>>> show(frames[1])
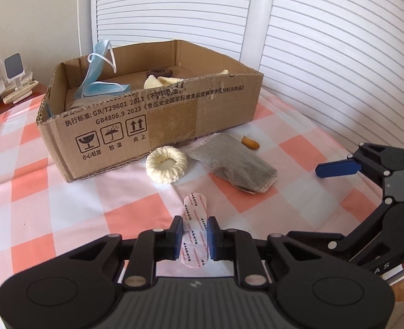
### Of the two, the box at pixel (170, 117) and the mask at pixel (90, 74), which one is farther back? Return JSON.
{"answer": "mask"}

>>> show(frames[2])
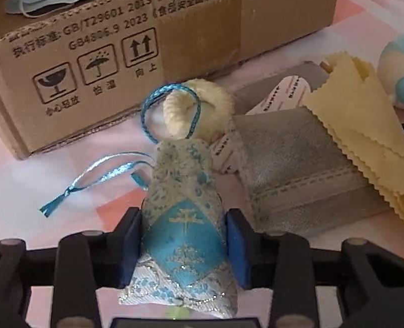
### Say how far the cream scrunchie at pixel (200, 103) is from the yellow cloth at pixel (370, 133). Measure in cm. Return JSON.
{"answer_cm": 9.4}

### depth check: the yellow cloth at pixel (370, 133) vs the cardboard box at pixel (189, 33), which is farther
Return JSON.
{"answer": "cardboard box"}

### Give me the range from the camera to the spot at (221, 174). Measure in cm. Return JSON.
{"answer_cm": 19.2}

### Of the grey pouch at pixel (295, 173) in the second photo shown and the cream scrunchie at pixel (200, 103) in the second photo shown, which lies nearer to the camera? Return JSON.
{"answer": "grey pouch"}

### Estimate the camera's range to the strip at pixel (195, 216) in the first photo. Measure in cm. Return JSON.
{"answer_cm": 16.7}

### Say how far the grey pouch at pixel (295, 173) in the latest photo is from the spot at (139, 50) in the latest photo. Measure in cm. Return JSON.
{"answer_cm": 10.1}

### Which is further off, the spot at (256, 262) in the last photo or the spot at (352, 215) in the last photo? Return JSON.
{"answer": "spot at (352, 215) in the last photo"}

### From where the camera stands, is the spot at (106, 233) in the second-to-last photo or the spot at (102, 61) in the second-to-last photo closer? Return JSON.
{"answer": "spot at (106, 233) in the second-to-last photo"}

